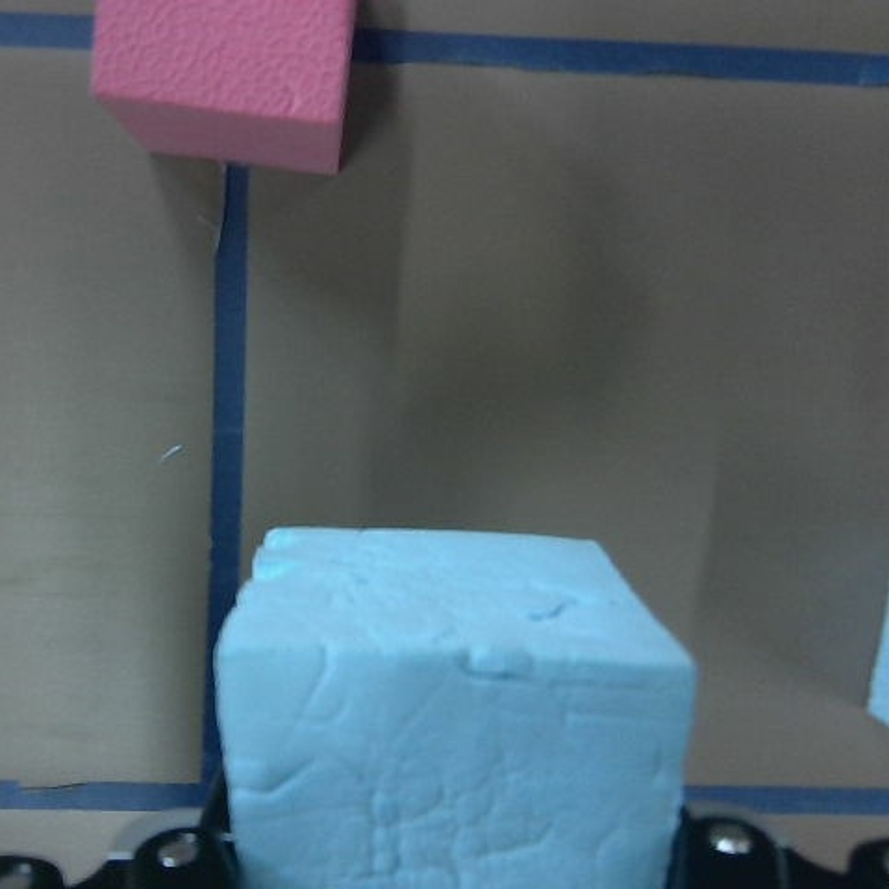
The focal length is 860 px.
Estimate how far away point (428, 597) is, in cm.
11.9
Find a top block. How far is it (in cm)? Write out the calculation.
Location: (236, 82)
Edges: (94, 73), (345, 87)
Apparent size = sqrt((345 - 94)^2 + (87 - 73)^2) = 251 px
Physical size ≈ 5.9 cm
Depth = focal length * physical size / apparent size = 860 * 5.9 / 251 = 20.2 cm
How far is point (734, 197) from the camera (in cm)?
26.8
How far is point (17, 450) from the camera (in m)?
0.269
